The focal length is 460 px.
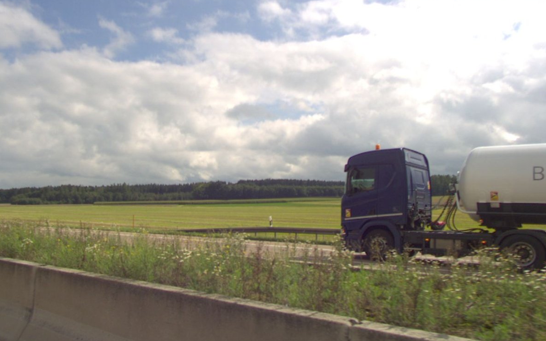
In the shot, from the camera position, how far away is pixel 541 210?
14205 mm

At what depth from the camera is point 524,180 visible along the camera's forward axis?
1330cm

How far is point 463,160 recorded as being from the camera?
13416 millimetres

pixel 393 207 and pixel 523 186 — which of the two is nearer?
pixel 523 186

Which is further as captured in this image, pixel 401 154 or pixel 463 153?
pixel 401 154

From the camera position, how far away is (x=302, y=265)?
12.7m

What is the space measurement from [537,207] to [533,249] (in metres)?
2.42

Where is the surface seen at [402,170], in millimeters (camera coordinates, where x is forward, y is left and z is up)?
(14335, -3826, -15)

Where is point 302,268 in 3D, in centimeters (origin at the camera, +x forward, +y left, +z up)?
(1196, -74, -247)

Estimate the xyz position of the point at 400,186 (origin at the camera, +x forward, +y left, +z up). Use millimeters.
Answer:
(14279, -3734, -489)

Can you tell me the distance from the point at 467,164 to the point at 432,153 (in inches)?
38.0

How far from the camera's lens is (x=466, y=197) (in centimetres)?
1327

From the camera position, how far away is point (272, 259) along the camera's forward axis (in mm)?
13996

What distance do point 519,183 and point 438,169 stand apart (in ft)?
6.61

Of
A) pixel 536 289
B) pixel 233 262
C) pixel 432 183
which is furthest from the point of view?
pixel 432 183

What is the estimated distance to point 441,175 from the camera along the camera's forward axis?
13.7 metres

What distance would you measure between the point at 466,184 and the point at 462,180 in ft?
0.46

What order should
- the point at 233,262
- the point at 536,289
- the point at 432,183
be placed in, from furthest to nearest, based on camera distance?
the point at 432,183, the point at 233,262, the point at 536,289

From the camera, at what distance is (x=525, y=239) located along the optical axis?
12462 mm

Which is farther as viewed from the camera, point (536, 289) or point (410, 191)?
point (410, 191)

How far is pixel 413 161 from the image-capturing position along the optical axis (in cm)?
1422

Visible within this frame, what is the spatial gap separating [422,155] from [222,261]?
6545mm

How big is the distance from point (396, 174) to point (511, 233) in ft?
10.8
